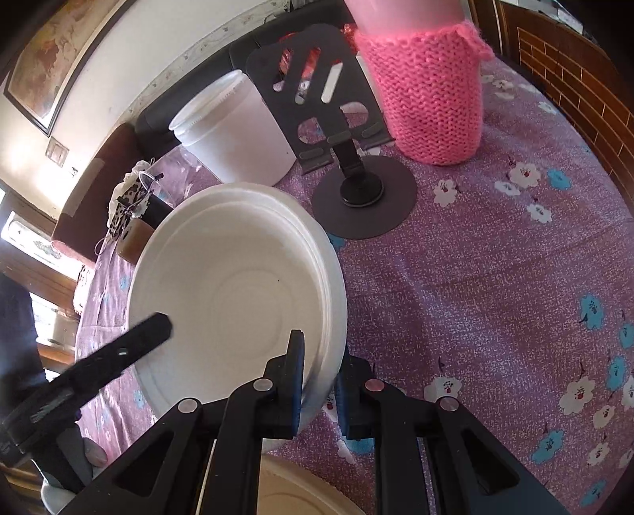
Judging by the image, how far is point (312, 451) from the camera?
0.115 metres

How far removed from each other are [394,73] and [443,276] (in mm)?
124

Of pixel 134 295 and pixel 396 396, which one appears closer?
pixel 396 396

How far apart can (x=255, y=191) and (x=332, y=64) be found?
3.52 inches

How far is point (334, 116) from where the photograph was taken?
0.131 meters

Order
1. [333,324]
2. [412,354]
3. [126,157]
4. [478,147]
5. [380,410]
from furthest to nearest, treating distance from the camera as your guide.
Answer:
1. [126,157]
2. [478,147]
3. [412,354]
4. [333,324]
5. [380,410]

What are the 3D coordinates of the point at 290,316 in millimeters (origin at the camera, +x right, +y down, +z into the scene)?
(-17, 38, 153)

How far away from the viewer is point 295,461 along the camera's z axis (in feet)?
0.376

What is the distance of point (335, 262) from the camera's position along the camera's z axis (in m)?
0.106

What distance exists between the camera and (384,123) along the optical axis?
13.4 centimetres

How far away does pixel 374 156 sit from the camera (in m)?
0.198

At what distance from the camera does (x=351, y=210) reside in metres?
0.182

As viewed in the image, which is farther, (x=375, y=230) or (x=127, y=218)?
(x=127, y=218)

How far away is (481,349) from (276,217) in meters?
0.137

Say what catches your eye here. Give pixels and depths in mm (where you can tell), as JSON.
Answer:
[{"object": "black phone stand", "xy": [357, 186], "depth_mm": 188}, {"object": "white plastic jar", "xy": [238, 135], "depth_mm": 180}, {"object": "cream plate", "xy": [286, 492]}, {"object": "pink knitted sleeve", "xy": [429, 93], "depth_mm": 110}]

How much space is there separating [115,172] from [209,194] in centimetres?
161.1

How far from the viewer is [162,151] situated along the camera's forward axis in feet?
3.931

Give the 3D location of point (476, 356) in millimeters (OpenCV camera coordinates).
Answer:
(88, 53, 106)
